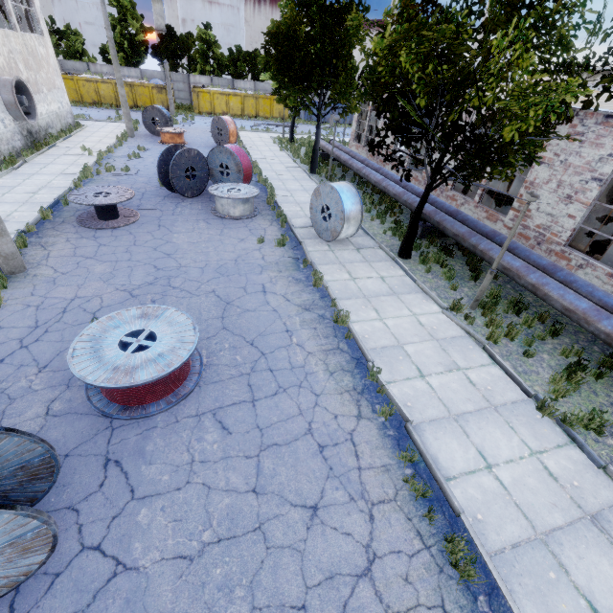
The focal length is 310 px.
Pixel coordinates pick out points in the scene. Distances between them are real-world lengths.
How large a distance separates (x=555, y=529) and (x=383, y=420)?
2.79 m

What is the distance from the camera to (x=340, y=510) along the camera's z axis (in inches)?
175

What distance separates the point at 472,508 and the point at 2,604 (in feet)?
19.8

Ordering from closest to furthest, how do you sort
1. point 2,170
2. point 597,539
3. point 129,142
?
point 597,539, point 2,170, point 129,142

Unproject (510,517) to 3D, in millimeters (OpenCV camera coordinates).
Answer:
(3053, 3168, 4598)

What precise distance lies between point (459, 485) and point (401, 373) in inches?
91.3

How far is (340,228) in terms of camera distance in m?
10.8

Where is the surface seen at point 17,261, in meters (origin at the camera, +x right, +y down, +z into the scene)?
(-7.66, -1.18, 8.12)

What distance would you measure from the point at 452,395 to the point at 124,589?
238 inches

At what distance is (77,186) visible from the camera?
45.1ft

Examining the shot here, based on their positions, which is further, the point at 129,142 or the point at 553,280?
the point at 129,142

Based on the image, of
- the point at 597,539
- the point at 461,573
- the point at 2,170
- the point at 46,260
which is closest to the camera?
the point at 461,573

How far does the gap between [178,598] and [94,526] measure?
1467mm

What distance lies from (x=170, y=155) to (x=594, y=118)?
15340 millimetres

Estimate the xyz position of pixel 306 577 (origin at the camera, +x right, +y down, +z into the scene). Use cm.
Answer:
(1, 338, 383)

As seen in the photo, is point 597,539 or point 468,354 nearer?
point 597,539

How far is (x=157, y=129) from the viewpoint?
22.0m

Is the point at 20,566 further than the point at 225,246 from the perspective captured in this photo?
No

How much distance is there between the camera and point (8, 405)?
5.24m

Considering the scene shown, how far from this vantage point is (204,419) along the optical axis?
5.39 m

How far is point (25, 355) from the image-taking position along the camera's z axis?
6.11 metres

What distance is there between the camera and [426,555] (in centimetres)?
413

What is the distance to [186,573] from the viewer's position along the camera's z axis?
3744 mm
